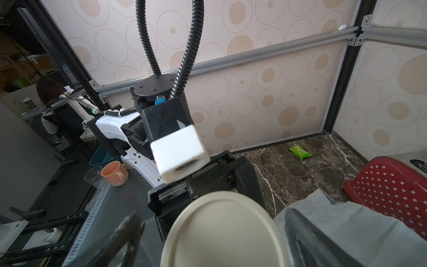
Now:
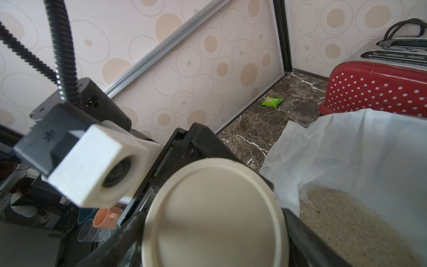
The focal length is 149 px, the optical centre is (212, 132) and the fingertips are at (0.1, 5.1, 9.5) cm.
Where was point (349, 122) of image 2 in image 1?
[377, 223]
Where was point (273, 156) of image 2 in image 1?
[291, 212]
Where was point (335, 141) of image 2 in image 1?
[355, 231]
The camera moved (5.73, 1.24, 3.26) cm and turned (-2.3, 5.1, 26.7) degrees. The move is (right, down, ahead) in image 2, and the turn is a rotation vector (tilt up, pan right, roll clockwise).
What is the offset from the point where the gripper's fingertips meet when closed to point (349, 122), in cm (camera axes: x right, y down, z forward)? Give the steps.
In image 1: (377, 223)
Lens distortion: small, but non-square pixels can throw off triangulation
Estimated depth ~ 22.9 cm
Right of the camera = (x - centre x) * depth / focal length = (349 - 212) * 22.9 / 149 = 21.1 cm
Down from the camera = (y - centre y) * depth / focal length = (122 - 132) * 22.9 / 149 = -1.5 cm
From the fingertips = (right, down, depth) - fingertips = (21.1, -1.5, 22.9) - (0.1, 5.1, 9.5) = (21.0, -6.6, 13.4) cm
Between the fingers? no
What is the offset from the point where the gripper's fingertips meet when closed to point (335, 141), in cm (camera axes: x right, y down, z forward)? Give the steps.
In image 1: (355, 231)
Lens distortion: small, but non-square pixels can throw off triangulation
Estimated depth ~ 23.8 cm
Right of the camera = (x - centre x) * depth / focal length = (335 - 212) * 23.8 / 149 = 19.6 cm
Down from the camera = (y - centre y) * depth / focal length = (141 - 132) * 23.8 / 149 = 1.4 cm
From the fingertips = (right, down, depth) - fingertips = (19.6, 1.4, 23.8) - (0.1, 5.1, 9.5) = (19.5, -3.7, 14.3) cm
Between the fingers? no
